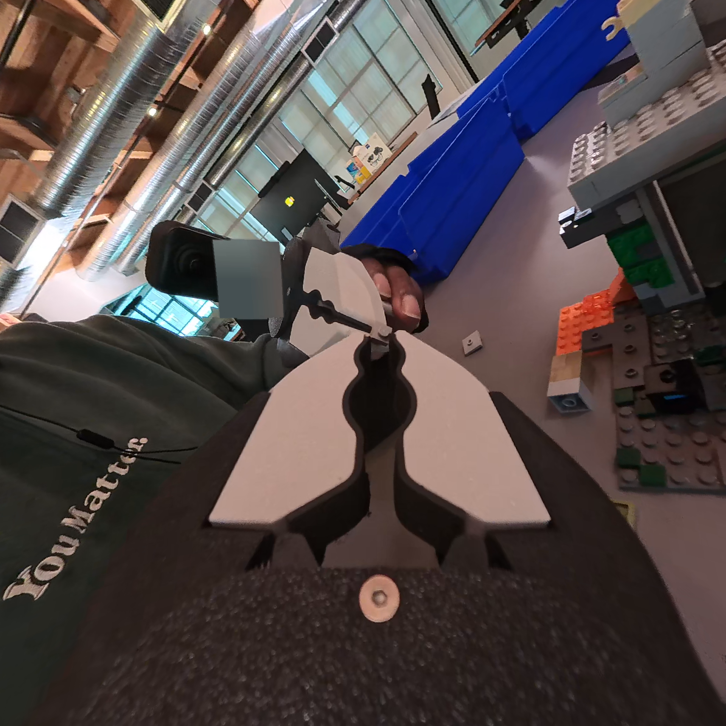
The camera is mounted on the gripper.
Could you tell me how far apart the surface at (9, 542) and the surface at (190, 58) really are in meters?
5.816
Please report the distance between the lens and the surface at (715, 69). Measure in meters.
0.112
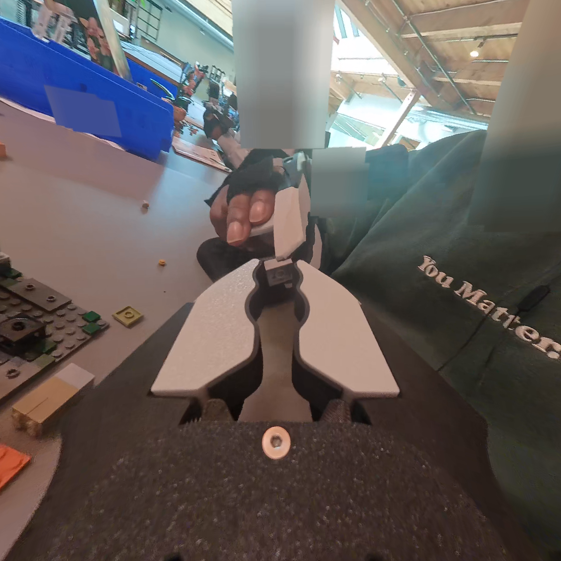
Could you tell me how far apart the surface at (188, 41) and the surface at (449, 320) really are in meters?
6.523
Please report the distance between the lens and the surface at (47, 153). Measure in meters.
0.325
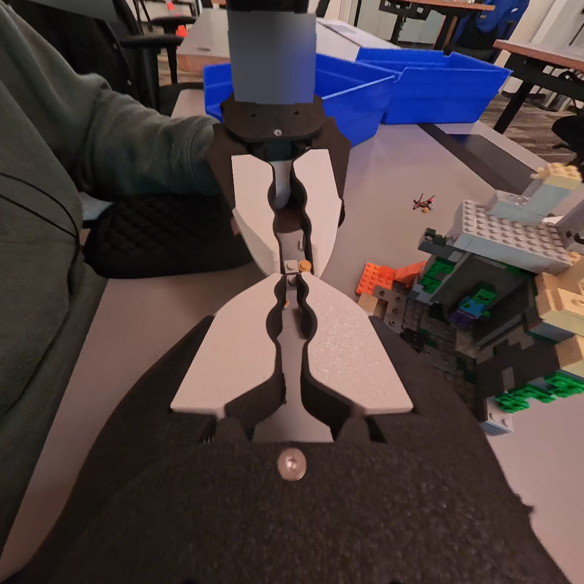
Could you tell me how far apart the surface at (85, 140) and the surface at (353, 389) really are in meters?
0.360
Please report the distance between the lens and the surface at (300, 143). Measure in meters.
0.172
